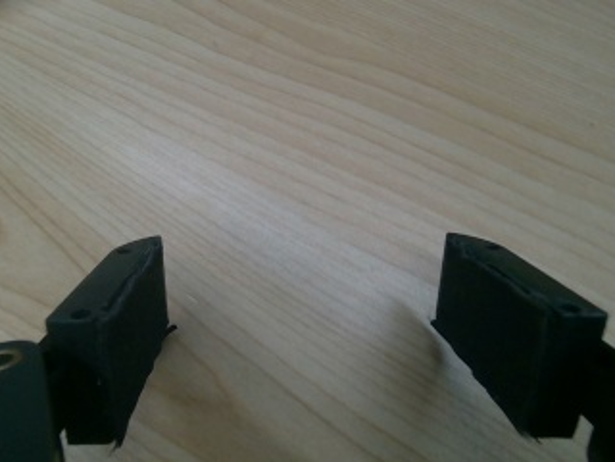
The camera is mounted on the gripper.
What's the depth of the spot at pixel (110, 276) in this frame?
Roughly 2.8 in.

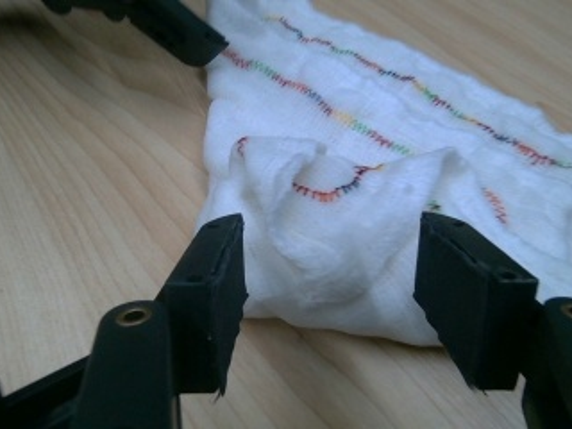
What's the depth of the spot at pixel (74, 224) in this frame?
Roughly 6.5 in.

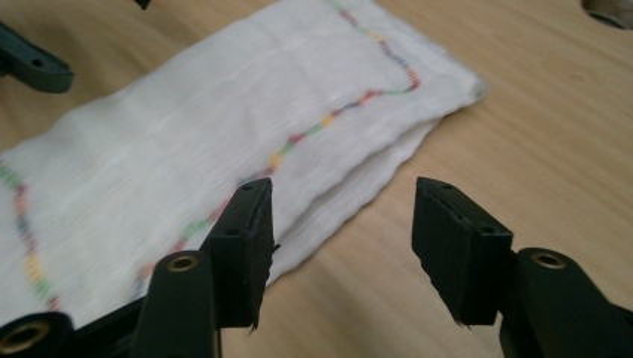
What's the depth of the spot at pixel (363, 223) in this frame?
Roughly 6.2 in.

